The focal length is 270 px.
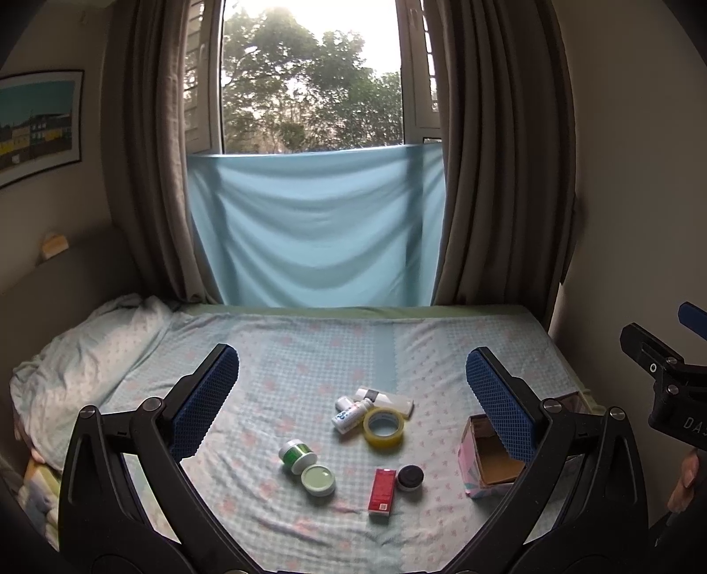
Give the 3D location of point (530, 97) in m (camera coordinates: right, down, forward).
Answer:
(0.605, -0.607, 0.635)

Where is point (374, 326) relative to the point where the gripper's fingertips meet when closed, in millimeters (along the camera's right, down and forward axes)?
(76, 154, 848)

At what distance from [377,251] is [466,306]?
456 mm

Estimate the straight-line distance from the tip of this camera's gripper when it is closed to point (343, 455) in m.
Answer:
0.56

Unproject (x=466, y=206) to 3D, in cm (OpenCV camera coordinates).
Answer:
(39.3, -23.7, 87.4)

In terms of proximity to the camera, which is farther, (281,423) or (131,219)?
(131,219)

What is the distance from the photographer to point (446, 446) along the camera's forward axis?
0.53 metres

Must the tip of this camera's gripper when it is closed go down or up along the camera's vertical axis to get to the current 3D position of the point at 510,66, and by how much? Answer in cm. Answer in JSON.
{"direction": "up", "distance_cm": 71.4}

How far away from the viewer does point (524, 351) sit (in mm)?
754

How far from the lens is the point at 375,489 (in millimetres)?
425

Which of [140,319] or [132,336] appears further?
[140,319]

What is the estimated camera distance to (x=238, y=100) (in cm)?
94.1

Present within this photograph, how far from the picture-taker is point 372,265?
1241mm

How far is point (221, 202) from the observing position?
1.13 m

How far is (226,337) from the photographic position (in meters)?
0.96

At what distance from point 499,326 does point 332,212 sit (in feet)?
2.68

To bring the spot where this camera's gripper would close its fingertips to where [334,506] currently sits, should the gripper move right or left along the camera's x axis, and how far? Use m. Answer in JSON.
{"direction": "left", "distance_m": 0.041}

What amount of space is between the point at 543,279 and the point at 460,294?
0.38 meters

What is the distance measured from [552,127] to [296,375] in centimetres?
120.1

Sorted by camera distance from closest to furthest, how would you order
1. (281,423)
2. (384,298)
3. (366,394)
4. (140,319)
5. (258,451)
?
(258,451), (281,423), (366,394), (140,319), (384,298)

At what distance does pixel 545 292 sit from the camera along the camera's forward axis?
3.143ft

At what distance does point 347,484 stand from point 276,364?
46.7cm

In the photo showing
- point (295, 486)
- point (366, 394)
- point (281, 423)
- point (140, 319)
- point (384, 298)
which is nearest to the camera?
point (295, 486)

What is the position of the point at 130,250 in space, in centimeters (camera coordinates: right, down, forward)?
(-113.9, -12.4, 103.5)

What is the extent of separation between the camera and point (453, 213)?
2.998ft

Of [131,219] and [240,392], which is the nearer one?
[240,392]

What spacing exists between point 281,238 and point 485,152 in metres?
0.91
